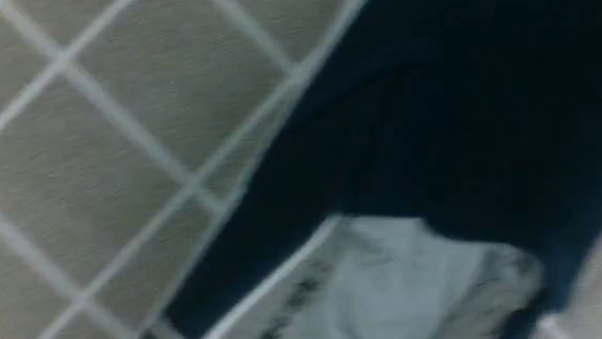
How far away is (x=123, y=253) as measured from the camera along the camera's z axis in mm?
257

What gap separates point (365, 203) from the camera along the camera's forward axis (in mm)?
250

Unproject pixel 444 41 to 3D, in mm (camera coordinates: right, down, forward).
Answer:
(38, -34, 248)

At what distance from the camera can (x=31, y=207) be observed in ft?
0.835

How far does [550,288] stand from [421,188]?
48 mm

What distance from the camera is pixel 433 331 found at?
0.257 m

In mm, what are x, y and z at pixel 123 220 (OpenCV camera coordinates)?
(-48, 14, 257)

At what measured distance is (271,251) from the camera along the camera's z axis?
251 mm

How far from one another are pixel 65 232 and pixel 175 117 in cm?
4.2

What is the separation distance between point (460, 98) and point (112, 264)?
0.338 ft

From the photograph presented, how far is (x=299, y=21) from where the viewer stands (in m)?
0.258

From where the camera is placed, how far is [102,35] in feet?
0.834

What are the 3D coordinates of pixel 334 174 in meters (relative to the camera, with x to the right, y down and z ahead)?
(0.009, 0.001, 0.249)

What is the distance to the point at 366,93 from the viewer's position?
0.817 feet

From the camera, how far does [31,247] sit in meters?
0.255

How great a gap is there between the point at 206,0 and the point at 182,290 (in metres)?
0.078

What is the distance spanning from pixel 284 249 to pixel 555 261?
75mm

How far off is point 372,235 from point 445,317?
3.1 cm
